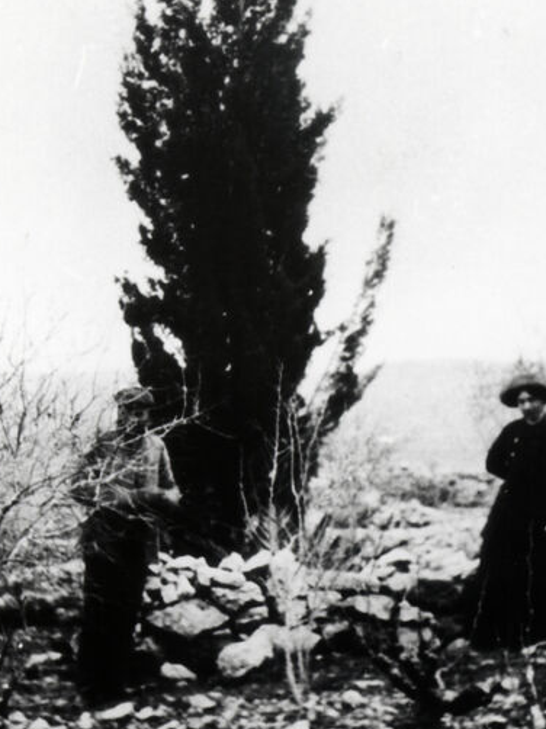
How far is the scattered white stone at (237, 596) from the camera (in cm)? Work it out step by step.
Edge pixels: (213, 601), (262, 592)
True span: about 33.7 cm
Span in pixels = sqrt((262 - 213)^2 + (601 - 592)^2) = 50 px
Focal length: about 870 px
Depth = focal length * true span / span in pixels = 870 * 33.7 / 50 = 586.4 cm
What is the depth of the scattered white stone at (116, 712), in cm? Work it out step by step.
Edge pixels: (94, 717), (134, 705)
True span: about 23.0 cm
Span in pixels = sqrt((134 - 94)^2 + (717 - 705)^2) = 42 px
Depth = focal length * true span / span in pixels = 870 * 23.0 / 42 = 476.4 cm
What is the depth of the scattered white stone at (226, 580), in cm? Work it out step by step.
Edge pixels: (209, 577), (249, 583)
True span: about 28.7 cm
Span in pixels = sqrt((249 - 209)^2 + (583 - 577)^2) = 40 px
Depth = focal length * true span / span in pixels = 870 * 28.7 / 40 = 624.2 cm
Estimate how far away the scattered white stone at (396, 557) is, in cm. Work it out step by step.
Edge pixels: (376, 562), (412, 561)
True span: about 25.9 cm
Span in pixels = sqrt((412 - 376)^2 + (562 - 561)^2) = 36 px
Depth = focal length * true span / span in pixels = 870 * 25.9 / 36 = 625.9 cm
